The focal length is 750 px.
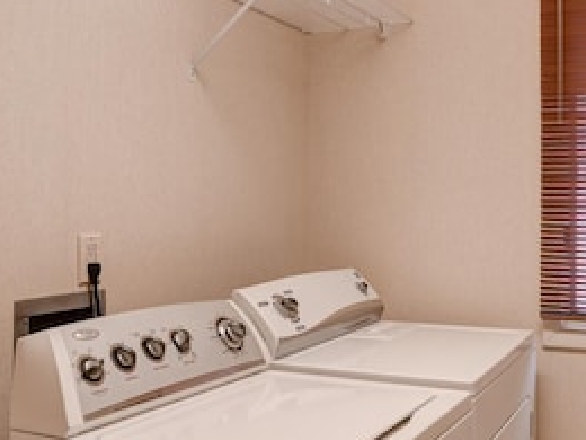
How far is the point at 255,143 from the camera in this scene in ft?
8.57

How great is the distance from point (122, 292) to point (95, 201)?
25 cm

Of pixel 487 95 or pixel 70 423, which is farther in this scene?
pixel 487 95

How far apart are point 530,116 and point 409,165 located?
47cm

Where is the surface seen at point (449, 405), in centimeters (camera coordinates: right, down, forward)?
(34, 40, 160)

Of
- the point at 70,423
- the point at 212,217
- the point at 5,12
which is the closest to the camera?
the point at 70,423

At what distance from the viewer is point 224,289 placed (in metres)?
2.40

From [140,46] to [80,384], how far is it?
3.31 feet

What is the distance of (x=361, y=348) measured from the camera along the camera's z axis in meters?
2.18

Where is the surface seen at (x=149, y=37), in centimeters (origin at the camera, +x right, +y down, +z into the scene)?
(-40, -51, 209)

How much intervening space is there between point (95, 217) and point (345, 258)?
4.06 feet

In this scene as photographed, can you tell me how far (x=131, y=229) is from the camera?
2022 mm

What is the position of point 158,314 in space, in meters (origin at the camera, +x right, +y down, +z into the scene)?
(-0.30, 0.21, 1.71)

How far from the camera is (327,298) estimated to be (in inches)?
91.8

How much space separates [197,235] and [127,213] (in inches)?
12.7

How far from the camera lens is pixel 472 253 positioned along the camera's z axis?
2.67m

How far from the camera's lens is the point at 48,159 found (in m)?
1.77

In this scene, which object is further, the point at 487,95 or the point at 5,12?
the point at 487,95

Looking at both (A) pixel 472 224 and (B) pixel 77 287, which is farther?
(A) pixel 472 224

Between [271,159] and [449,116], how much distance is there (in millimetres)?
671

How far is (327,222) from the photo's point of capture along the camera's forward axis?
2939 mm

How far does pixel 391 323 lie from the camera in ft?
8.71

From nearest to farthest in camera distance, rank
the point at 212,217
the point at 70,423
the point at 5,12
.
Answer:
the point at 70,423 < the point at 5,12 < the point at 212,217
